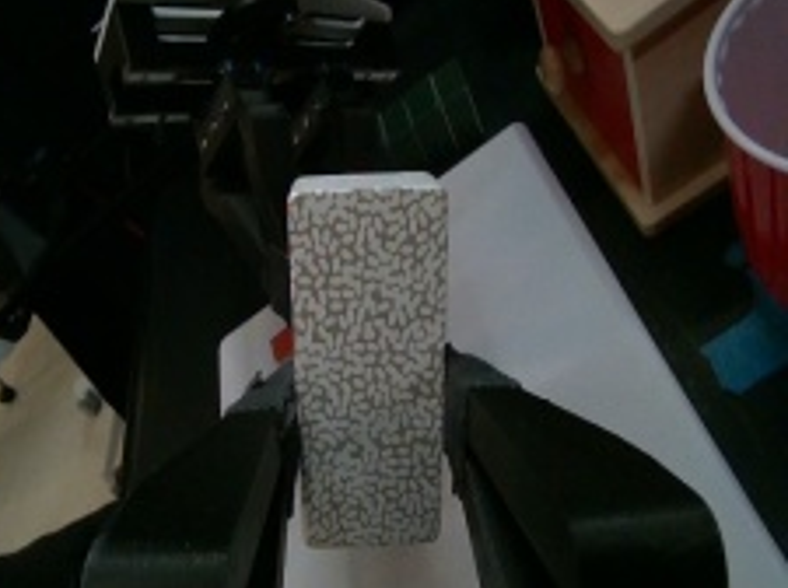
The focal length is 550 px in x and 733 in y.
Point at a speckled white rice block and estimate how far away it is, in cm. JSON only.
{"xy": [369, 253], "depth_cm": 12.1}
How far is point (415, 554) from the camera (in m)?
0.285
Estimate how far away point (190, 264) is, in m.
0.556
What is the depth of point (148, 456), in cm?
45.4
